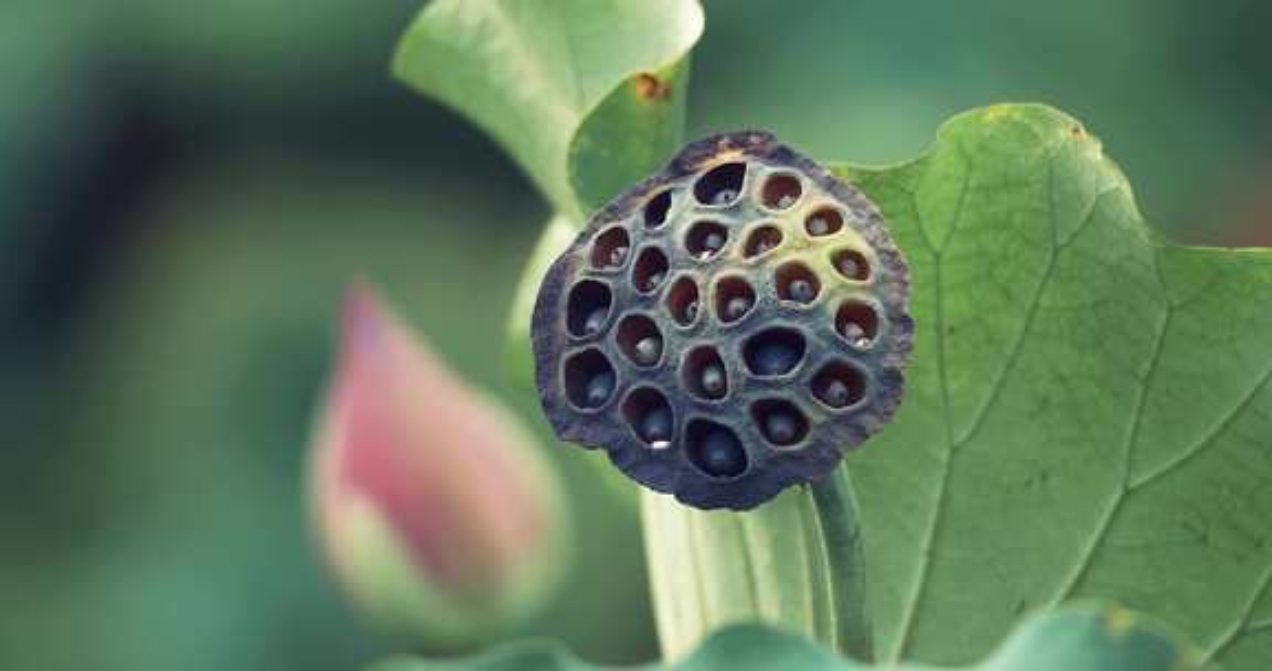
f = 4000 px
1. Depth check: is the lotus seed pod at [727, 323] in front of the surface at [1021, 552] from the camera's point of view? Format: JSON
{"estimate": true}
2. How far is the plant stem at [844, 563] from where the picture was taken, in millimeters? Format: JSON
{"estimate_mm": 1073}
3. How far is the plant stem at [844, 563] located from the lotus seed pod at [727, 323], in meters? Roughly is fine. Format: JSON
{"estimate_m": 0.09}
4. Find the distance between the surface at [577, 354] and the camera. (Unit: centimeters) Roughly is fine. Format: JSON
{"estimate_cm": 105}
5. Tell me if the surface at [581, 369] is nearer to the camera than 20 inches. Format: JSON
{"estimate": false}
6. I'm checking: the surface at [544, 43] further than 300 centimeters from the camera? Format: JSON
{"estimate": false}
